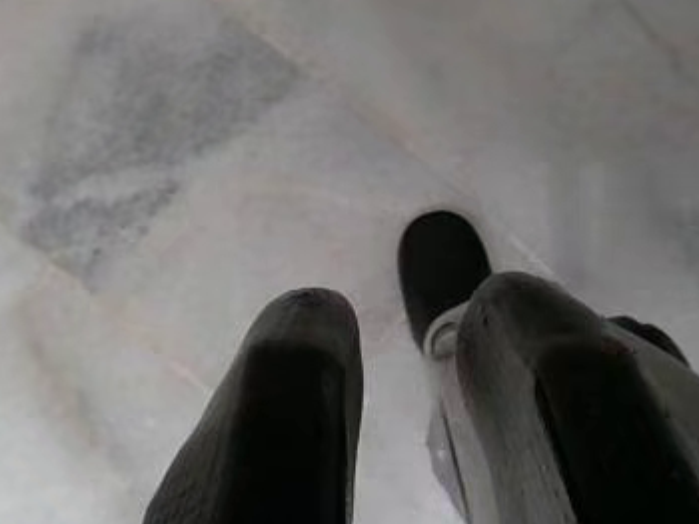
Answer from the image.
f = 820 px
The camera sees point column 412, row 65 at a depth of 64 centimetres.
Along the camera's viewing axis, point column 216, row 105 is 65 centimetres out.
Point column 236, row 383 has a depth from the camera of 8 centimetres.
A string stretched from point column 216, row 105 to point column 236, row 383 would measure 60 centimetres.
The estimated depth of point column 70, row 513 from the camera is 68 centimetres.
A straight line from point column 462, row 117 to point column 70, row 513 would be 46 centimetres long.
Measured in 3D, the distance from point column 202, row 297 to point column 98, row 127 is 16 centimetres.
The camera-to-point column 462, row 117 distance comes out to 64 centimetres.
